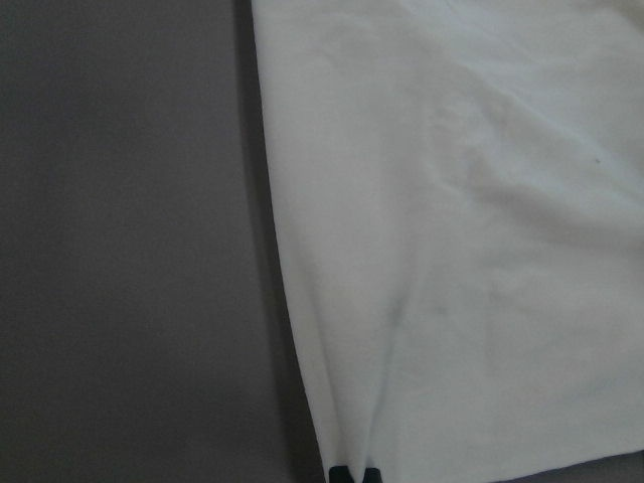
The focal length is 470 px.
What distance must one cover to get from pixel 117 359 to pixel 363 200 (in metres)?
0.104

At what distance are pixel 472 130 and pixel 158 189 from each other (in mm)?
125

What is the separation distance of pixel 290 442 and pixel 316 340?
3.7 cm

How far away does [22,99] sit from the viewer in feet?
0.545

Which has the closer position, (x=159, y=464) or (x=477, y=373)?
(x=159, y=464)

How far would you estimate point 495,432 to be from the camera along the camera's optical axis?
17.3 centimetres

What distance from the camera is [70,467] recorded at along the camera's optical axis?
150mm

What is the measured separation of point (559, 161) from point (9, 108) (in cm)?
21.2

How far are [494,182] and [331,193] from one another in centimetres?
6.6

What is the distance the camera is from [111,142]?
0.554ft

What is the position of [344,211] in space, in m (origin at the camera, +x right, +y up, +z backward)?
(0.008, 0.012, -0.176)

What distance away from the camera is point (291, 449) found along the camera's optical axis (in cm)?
16.3

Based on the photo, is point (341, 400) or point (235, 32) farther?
point (235, 32)

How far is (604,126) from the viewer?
0.668 ft

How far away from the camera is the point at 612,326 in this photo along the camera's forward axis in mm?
185

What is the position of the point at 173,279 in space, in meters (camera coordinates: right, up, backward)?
(-0.053, -0.012, -0.165)

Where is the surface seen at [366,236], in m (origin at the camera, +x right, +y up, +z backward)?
(0.017, 0.003, -0.174)

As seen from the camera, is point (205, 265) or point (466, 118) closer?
point (205, 265)

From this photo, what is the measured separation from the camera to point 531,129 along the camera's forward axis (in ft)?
0.642

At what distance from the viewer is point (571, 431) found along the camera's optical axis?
18.0cm

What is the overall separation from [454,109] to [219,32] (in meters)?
0.098
